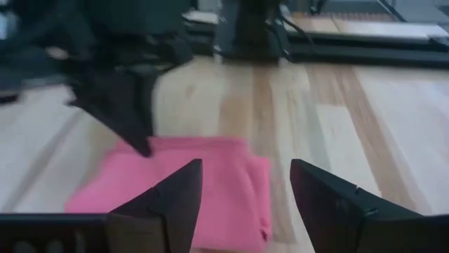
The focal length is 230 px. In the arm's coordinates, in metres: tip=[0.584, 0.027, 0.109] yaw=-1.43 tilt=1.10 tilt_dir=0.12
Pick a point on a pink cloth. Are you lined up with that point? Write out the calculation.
Pink cloth: at (233, 228)
Going straight down, the gripper lands at: (232, 236)
Offset right in the image ≈ 0.001 m
Offset up in the image ≈ 0.006 m
Image right, in the arm's axes = (cos(yaw), sin(yaw)) = (cos(-1.43), sin(-1.43)) = (0.140, -0.990)
Image up, in the arm's axes = (-sin(yaw), cos(yaw)) = (0.990, 0.140)
Move = offset right × image right + offset up × image up = 0.001 × (0.140, -0.990) + 0.006 × (0.990, 0.140) = (0.006, 0.000) m
Goal = tip + move = (0.584, 0.027) + (0.006, 0.000) = (0.590, 0.027) m
Distance to move = √(0.006² + 0.000²) = 0.006 m
Lined up (within 0.02 m)? 0.006 < 0.02, so yes
